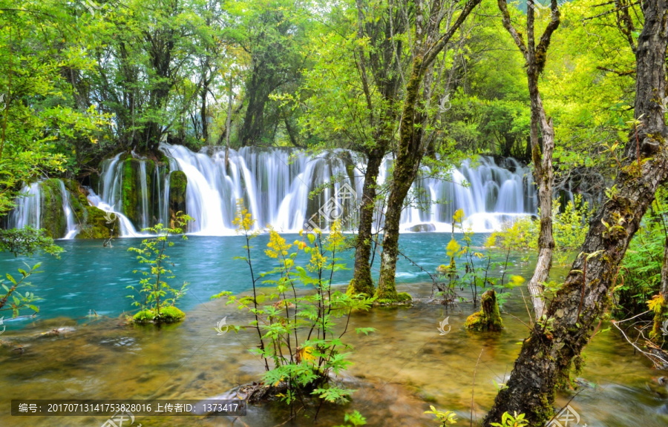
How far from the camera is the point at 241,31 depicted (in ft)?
85.5

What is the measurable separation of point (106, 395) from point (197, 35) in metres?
25.9

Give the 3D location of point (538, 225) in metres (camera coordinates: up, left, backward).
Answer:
(-0.31, -5.19, -9.93)

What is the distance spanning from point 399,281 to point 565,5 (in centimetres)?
721

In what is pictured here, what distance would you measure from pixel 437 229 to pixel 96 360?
23298 millimetres

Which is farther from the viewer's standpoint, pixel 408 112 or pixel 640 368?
pixel 408 112

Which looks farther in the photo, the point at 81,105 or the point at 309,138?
the point at 309,138

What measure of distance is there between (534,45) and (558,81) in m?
11.6

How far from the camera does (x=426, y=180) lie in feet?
86.0

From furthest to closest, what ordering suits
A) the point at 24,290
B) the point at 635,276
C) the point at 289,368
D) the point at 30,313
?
the point at 24,290 → the point at 30,313 → the point at 635,276 → the point at 289,368

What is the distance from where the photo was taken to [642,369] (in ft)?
13.9

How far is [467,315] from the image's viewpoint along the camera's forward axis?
662 cm

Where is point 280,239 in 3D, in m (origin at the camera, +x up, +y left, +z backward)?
(-0.23, 0.46, -3.36)

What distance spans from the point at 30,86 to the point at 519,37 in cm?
553

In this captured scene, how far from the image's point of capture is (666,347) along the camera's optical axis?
15.0 ft

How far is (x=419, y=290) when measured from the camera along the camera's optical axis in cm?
886

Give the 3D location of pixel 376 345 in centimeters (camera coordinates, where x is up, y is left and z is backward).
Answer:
(-172, -55, -508)

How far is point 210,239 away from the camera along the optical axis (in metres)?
20.2

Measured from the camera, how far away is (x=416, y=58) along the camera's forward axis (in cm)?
579

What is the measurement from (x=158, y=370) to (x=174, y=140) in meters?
26.0

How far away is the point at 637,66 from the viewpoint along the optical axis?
8.34ft

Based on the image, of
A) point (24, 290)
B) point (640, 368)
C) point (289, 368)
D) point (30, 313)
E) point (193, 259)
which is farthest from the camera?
point (193, 259)

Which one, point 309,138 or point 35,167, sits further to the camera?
point 309,138
